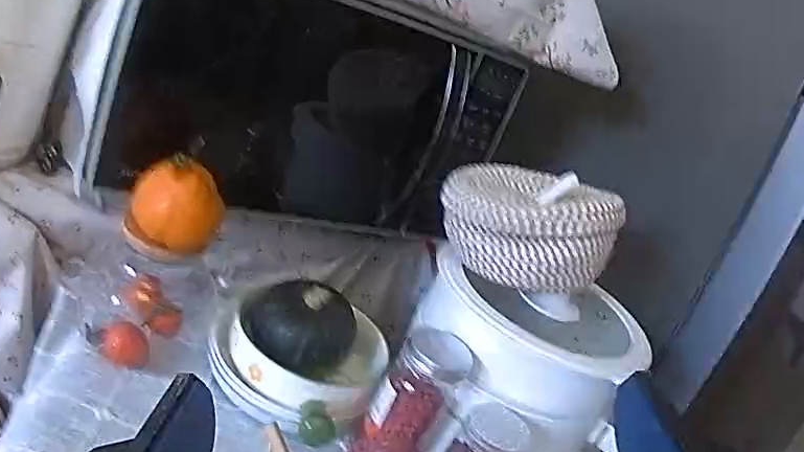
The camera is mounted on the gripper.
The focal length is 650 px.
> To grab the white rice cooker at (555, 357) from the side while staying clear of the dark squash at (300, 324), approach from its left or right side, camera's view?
Right.
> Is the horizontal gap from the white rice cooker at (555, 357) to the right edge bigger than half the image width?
No.
